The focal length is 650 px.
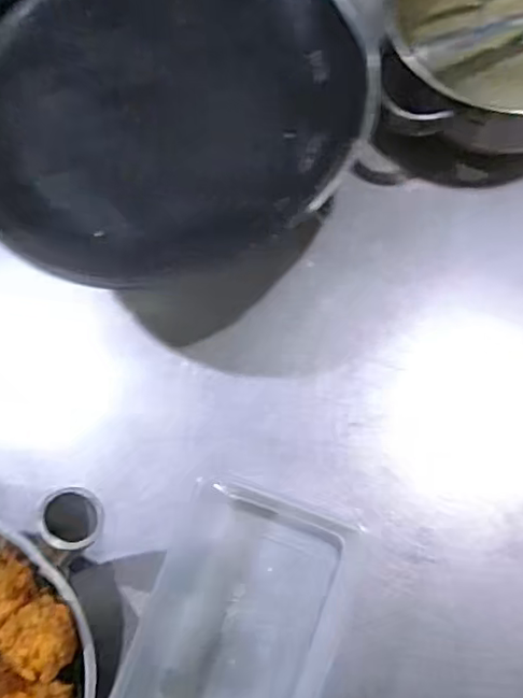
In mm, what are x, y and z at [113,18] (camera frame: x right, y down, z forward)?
(-96, -216, 456)

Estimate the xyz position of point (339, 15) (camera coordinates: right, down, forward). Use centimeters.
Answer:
(5.1, -21.2, 43.4)

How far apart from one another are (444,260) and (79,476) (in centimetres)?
31.5

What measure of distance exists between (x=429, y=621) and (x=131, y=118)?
0.389m

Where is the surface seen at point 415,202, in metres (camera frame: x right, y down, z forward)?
(0.118, -0.111, 0.502)

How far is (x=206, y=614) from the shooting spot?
1.461 ft

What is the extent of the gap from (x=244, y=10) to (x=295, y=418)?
27.4 centimetres

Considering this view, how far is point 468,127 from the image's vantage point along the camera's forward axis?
0.485 metres

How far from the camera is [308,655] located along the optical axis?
1.403ft

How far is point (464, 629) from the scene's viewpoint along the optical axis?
428 millimetres

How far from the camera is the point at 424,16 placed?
1.722 ft

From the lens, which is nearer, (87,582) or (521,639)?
(521,639)

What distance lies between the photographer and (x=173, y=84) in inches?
17.39

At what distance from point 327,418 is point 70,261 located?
0.203 metres

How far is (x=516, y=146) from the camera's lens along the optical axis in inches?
19.19

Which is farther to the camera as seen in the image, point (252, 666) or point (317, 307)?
point (317, 307)

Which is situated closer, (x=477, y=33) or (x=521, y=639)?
(x=521, y=639)

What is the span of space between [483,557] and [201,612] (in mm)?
202

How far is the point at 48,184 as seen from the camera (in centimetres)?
42.2

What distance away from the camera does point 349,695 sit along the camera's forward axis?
41.8cm

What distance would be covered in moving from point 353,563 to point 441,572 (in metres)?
0.063
